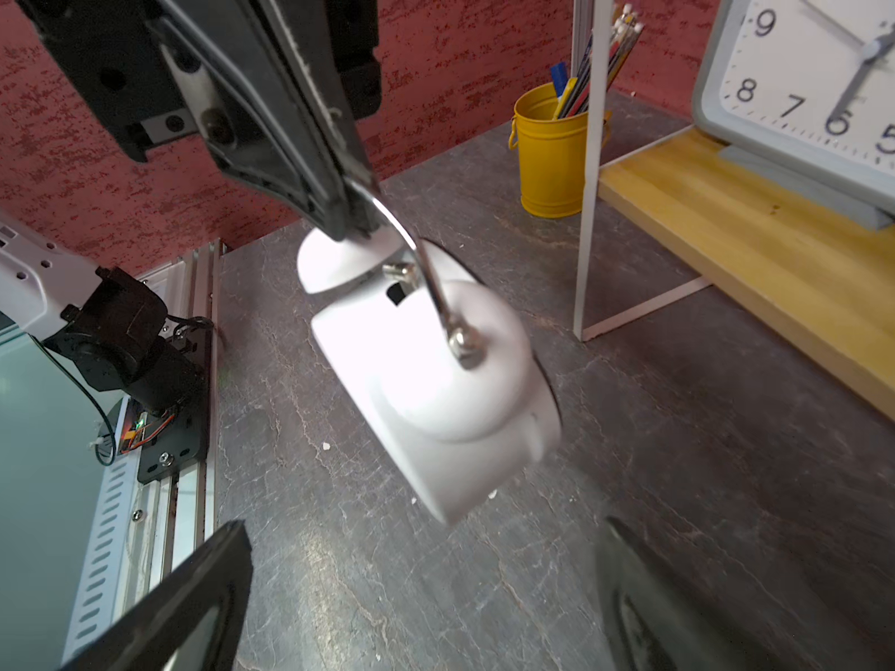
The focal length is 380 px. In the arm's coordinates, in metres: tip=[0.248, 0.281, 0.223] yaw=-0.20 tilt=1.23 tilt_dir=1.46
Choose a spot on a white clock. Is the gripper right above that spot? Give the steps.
White clock: pixel (827, 85)
Going straight down, the gripper lands at: (495, 646)
Error right in the image ≈ 0.200 m
Error up in the image ≈ 0.173 m
Image right, in the arm's axes = (cos(yaw), sin(yaw)) = (cos(-0.20), sin(-0.20)) = (0.980, -0.199)
Image up, in the arm's axes = (-sin(yaw), cos(yaw)) = (0.199, 0.980)
Move = error right × image right + error up × image up = 0.200 × (0.980, -0.199) + 0.173 × (0.199, 0.980) = (0.230, 0.130) m
Goal = tip + move = (0.248, 0.281) + (0.230, 0.130) = (0.478, 0.411) m
Length of the move = √(0.230² + 0.130²) = 0.264 m
Lined up (within 0.02 m)? 0.264 ≥ 0.02, so no
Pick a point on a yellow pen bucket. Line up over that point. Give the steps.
Yellow pen bucket: pixel (551, 143)
Going straight down, the gripper lands at: (495, 646)
Error right in the image ≈ 0.124 m
Error up in the image ≈ 0.393 m
Image right, in the arm's axes = (cos(yaw), sin(yaw)) = (cos(-0.20), sin(-0.20)) = (0.980, -0.199)
Image up, in the arm's axes = (-sin(yaw), cos(yaw)) = (0.199, 0.980)
Move = error right × image right + error up × image up = 0.124 × (0.980, -0.199) + 0.393 × (0.199, 0.980) = (0.200, 0.360) m
Goal = tip + move = (0.248, 0.281) + (0.200, 0.360) = (0.448, 0.641) m
Length of the move = √(0.200² + 0.360²) = 0.412 m
Lined up before moving (within 0.02 m)? 0.412 ≥ 0.02, so no
